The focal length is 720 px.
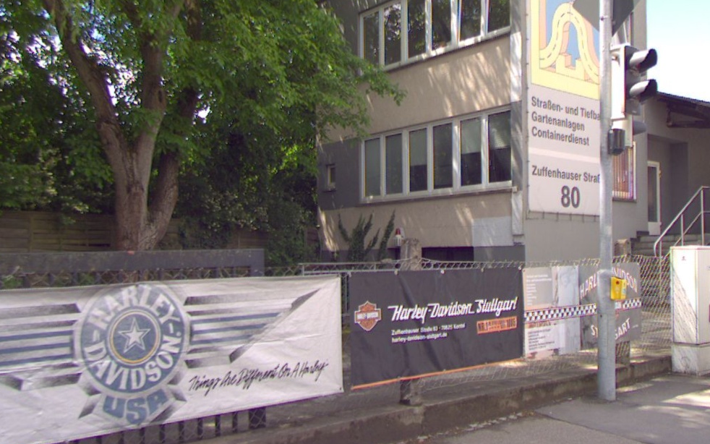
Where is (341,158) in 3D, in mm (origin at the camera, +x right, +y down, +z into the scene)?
(-363, -1690, 19748)

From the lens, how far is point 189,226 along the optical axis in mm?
16194

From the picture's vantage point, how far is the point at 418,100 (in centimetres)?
1747

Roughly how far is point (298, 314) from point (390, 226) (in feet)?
43.9

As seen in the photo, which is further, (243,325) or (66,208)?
(66,208)

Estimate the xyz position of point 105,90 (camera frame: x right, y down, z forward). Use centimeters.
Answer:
(-461, -234, 1333)

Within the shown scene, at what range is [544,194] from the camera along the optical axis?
15.2 m

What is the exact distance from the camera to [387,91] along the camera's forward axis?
18.4 m

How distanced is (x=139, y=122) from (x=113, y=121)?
23.6 inches

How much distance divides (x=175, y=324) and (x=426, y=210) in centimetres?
1321

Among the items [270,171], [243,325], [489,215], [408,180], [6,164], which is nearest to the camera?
[243,325]

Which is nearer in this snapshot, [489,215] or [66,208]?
[66,208]

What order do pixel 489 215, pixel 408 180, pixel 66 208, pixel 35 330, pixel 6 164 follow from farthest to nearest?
pixel 408 180, pixel 489 215, pixel 66 208, pixel 6 164, pixel 35 330

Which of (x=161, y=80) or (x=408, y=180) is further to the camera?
(x=408, y=180)

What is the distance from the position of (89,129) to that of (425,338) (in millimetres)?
9794

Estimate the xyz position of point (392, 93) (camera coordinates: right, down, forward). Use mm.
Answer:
(938, -3111, 18204)

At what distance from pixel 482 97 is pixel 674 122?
20.4ft

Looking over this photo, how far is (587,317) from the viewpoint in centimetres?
689

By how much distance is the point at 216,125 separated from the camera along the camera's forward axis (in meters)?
16.7

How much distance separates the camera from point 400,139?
1818cm

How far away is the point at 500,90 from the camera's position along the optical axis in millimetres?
15488

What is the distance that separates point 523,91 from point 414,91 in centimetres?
333

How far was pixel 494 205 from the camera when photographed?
15560 millimetres
